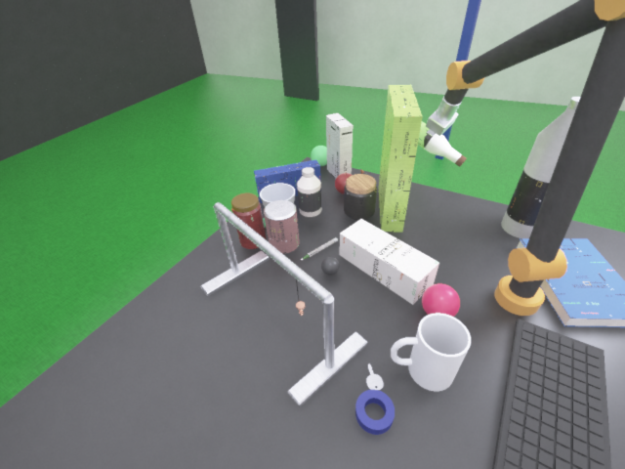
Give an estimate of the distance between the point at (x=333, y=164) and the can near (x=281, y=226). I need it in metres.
0.375

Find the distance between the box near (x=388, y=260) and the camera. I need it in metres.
0.660

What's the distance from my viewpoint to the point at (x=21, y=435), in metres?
0.506

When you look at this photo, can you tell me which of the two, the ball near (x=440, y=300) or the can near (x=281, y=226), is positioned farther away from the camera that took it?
can

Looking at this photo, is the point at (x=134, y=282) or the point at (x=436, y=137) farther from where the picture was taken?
point at (x=134, y=282)

